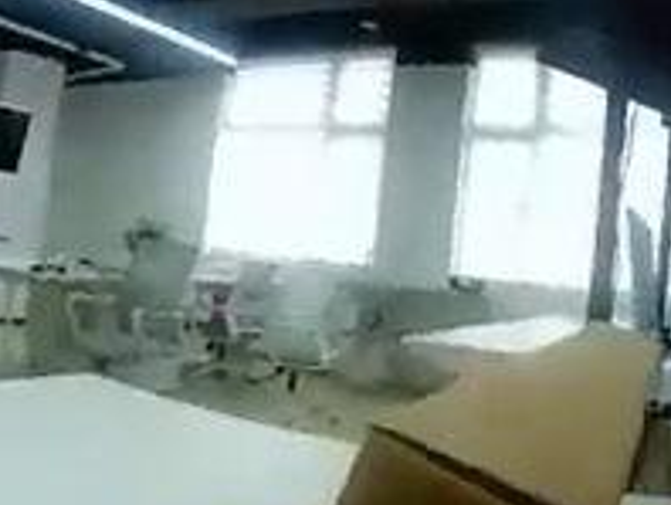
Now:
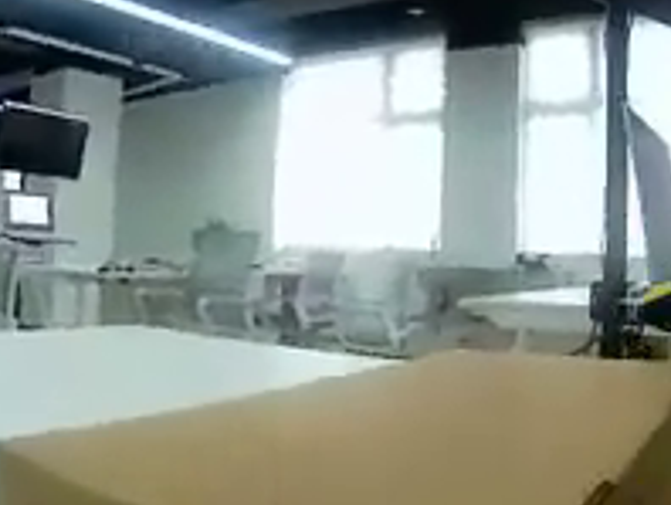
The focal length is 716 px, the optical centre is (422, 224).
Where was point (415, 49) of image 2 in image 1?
[363, 60]
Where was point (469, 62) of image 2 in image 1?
[416, 79]
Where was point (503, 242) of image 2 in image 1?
[436, 264]
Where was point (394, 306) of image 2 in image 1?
[325, 322]
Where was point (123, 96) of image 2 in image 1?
[64, 81]
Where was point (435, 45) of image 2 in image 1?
[384, 59]
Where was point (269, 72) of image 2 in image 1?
[213, 71]
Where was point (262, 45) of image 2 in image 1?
[209, 44]
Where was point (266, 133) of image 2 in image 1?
[204, 133]
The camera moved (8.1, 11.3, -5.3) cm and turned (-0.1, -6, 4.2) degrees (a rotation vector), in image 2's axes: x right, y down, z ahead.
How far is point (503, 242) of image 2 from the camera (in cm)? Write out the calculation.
Same point in image 1: (436, 264)
Lens distortion: small
Without the rotation = (436, 264) rotated by (0.1, 6, -4.2) degrees = (514, 259)
Disparity in y = 259 − 242 = 17 px
Pixels from centre = 259 − 224 = 35 px
Depth = (focal length × move down − pixels from centre × move ahead) / disparity = (716 × 11.3 − 35 × (-5.3)) / 17 = (8090.8 − (-185.5)) / 17 = 8276.3 / 17 = 486.8 cm
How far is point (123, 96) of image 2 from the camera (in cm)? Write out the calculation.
Same point in image 1: (64, 81)
Lens distortion: too large to triangulate
Estimated depth ≈ 616.6 cm
